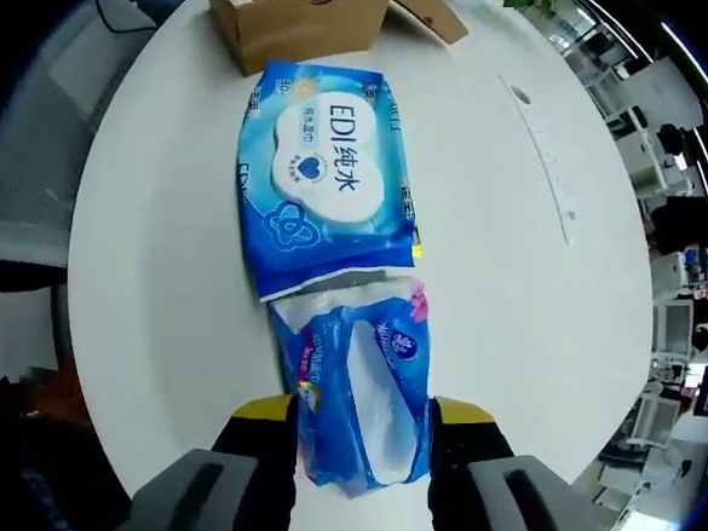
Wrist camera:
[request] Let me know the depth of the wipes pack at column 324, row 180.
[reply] Depth: 153 millimeters.
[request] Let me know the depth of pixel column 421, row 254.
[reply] Depth: 195 millimeters.
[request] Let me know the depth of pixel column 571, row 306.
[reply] Depth: 234 millimeters.
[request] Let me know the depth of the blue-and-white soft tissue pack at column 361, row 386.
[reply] Depth: 113 millimeters.
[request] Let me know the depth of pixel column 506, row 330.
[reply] Depth: 205 millimeters.
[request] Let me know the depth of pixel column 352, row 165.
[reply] Depth: 159 millimeters.
